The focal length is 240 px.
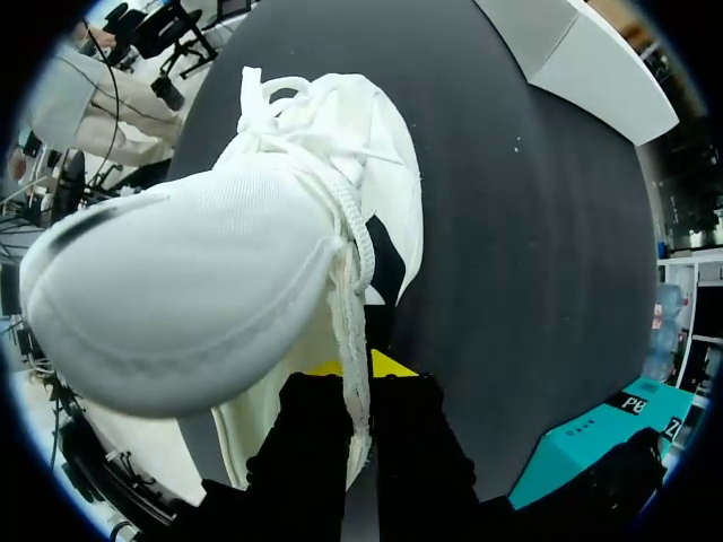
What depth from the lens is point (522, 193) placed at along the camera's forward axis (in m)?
0.166

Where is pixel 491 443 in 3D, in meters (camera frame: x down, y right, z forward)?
(0.171, 0.125, 0.157)

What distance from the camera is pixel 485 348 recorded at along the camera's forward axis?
16.2 cm

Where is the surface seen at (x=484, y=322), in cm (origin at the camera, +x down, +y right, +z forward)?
(4.3, 9.4, 16.3)

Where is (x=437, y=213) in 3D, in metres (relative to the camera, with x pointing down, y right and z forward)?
(-0.038, 0.056, 0.167)

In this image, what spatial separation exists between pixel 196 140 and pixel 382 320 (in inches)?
9.92

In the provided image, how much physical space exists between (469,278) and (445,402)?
0.333ft

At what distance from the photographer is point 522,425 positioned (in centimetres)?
15.7

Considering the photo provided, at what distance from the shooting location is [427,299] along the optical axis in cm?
16.5

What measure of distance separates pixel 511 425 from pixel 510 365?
0.072 meters

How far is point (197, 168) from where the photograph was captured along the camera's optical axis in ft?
0.579

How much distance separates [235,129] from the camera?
17.7 centimetres

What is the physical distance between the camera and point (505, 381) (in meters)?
0.160

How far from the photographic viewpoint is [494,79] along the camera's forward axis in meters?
0.171

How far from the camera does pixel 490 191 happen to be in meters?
0.167

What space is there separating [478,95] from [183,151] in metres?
0.307

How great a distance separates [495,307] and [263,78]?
0.311 m

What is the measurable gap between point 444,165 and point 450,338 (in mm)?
133
